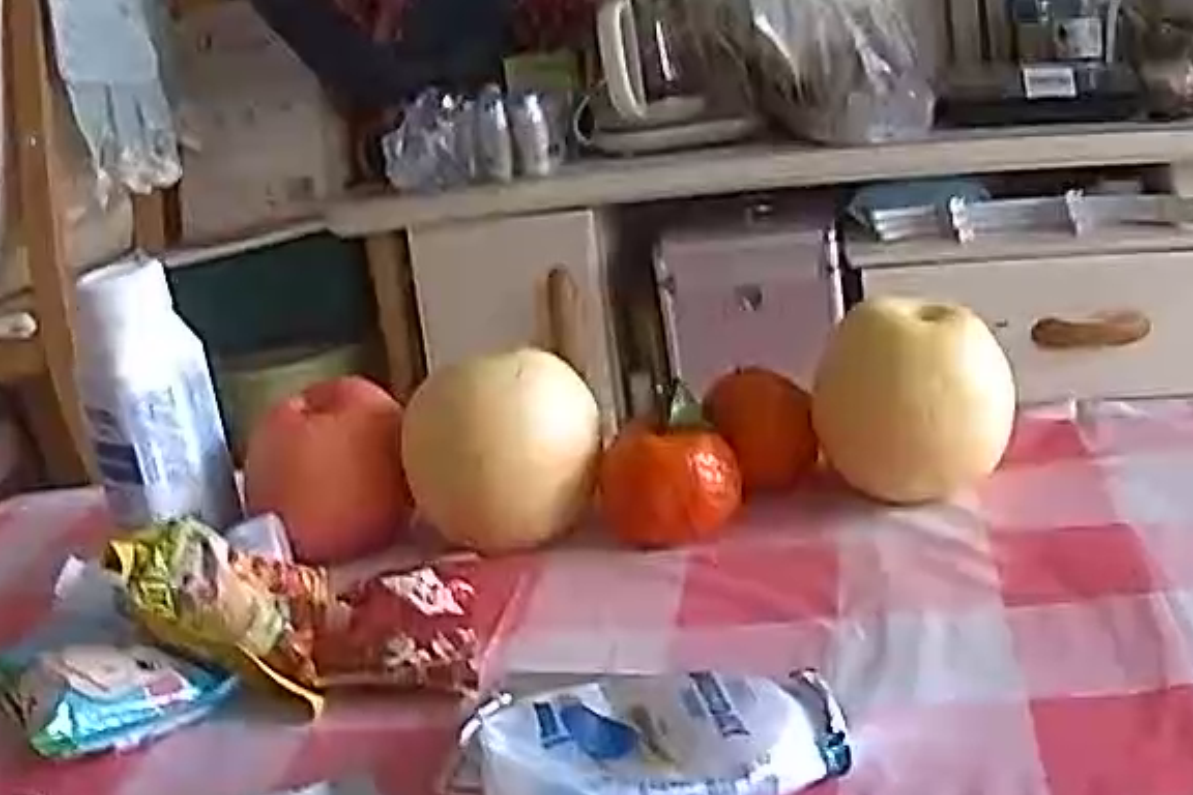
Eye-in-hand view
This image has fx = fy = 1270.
**Question:** If the camera pans left, will the apple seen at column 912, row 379 drift toward the middle of the frame?
[a] yes [b] no
**Answer:** b

**Question:** Would 'it's to the right of the apple' be a correct hint for locating the blue wet-wipe pack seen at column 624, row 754 in this photo?
[a] yes [b] no
**Answer:** b

